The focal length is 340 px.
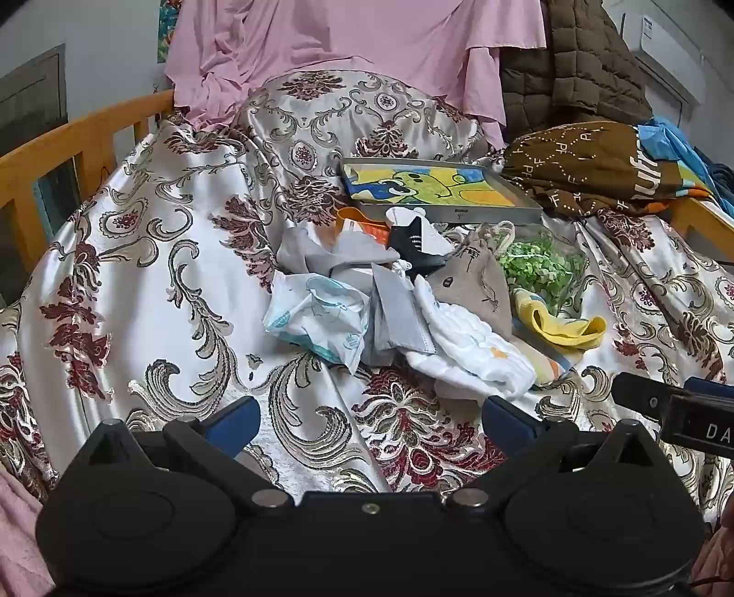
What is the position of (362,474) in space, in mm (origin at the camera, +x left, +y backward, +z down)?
(6, -197, 98)

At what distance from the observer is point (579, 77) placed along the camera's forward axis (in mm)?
622

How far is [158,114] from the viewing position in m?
0.674

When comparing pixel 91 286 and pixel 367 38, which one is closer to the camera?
pixel 91 286

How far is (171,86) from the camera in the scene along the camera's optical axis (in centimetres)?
84.0

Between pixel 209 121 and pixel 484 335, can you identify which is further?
pixel 209 121

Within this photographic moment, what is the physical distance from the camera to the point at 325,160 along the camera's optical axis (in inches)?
25.76

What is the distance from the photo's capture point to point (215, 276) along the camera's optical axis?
288 mm

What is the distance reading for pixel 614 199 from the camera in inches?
21.40

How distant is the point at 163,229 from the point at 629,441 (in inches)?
14.92

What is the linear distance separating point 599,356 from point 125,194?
629 millimetres

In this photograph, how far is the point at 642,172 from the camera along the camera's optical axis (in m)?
0.485

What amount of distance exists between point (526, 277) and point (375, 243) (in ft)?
0.658

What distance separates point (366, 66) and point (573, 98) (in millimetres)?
581

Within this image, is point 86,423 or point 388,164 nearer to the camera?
point 86,423

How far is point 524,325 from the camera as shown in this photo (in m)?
0.343

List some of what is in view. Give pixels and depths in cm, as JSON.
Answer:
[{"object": "bedspread", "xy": [138, 285], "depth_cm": 24.4}]

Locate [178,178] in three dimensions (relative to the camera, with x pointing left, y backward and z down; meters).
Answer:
(0.265, -0.388, -0.188)
